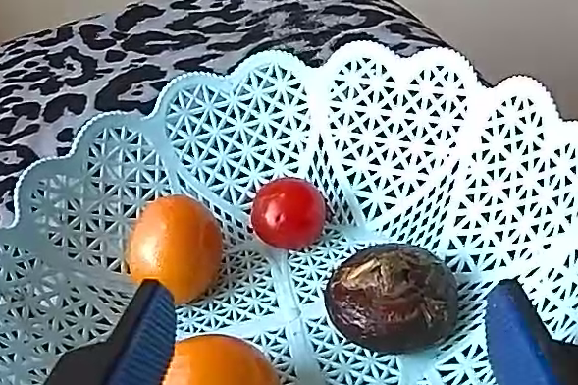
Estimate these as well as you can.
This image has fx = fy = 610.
To guide a person at the camera from the red tomato at pixel (290, 210) to the dark brown fruit at pixel (394, 295), do I say go right or left?
right
If the image's left-right axis were reversed, which side of the red tomato at pixel (290, 210) would the dark brown fruit at pixel (394, 295) be on: left or right?
left
With x growing to the right, is centre_x minus the light blue lattice basket at pixel (416, 153)'s x greater than zero?
no
